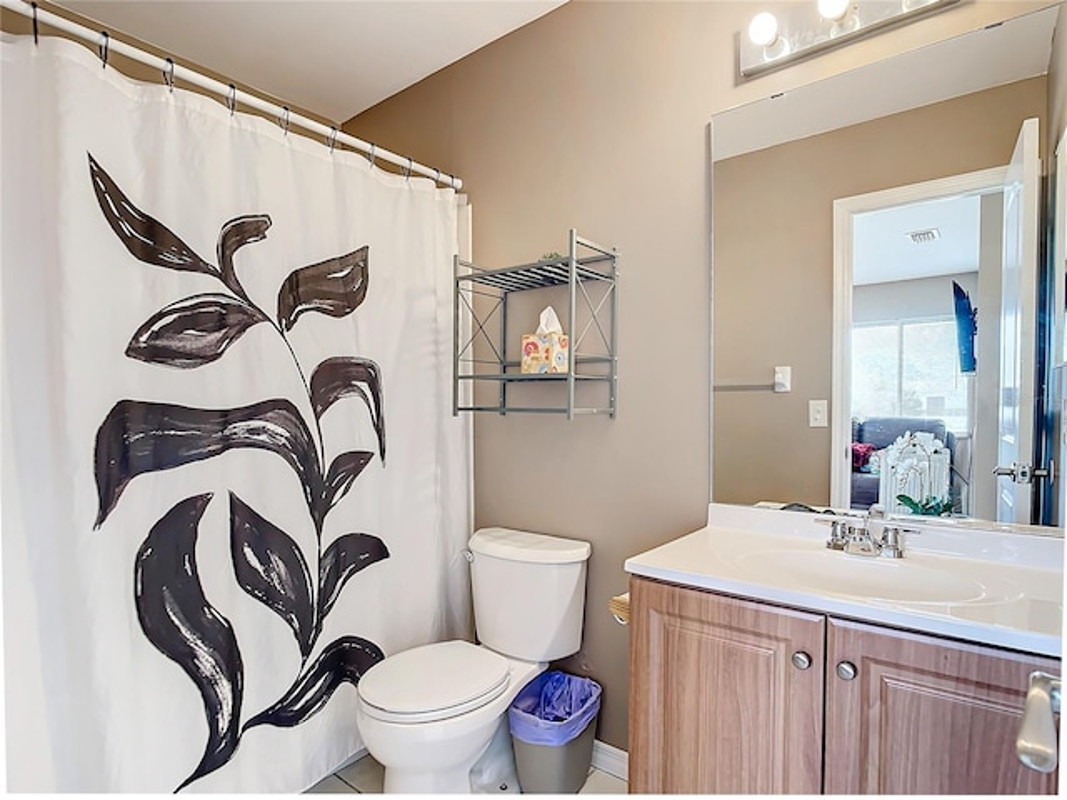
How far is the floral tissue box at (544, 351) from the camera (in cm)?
179.6
